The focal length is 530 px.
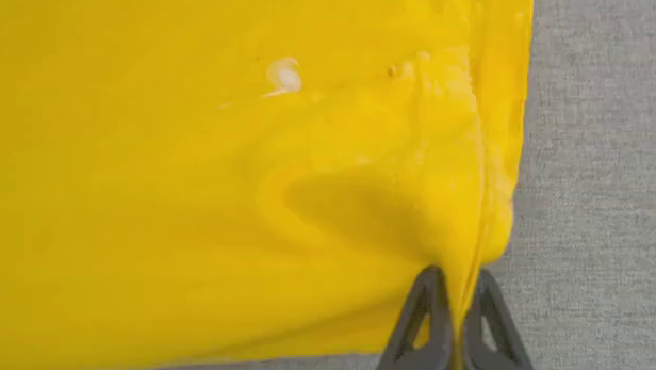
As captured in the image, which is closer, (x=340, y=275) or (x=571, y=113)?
(x=340, y=275)

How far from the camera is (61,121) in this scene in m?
0.212

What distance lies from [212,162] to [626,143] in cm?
13.4

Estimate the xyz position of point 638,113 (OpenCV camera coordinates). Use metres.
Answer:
(0.102, -0.024, 0.162)

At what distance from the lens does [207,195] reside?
0.168 m

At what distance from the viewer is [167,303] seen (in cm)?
16.3

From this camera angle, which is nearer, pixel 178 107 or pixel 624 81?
pixel 624 81

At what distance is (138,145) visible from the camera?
0.636ft

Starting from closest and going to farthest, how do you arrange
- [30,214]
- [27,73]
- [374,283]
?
[374,283], [30,214], [27,73]

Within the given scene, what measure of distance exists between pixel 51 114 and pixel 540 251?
0.592 feet

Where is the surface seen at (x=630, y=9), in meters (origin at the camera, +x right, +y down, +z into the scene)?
(0.107, -0.063, 0.176)

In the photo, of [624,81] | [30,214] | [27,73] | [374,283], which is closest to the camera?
[374,283]

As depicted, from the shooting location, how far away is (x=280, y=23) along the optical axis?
202mm

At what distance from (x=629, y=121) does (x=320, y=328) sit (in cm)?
12.0

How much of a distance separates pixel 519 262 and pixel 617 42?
0.086 m

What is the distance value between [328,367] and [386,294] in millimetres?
45

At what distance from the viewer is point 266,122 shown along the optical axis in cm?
18.1

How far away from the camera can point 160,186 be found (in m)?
0.179

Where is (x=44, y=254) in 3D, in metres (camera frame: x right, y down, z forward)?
(-0.088, 0.023, 0.183)

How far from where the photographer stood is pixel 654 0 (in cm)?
17.5

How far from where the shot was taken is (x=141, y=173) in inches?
7.28

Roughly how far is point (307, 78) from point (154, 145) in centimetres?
5.5

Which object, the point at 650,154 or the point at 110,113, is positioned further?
the point at 110,113
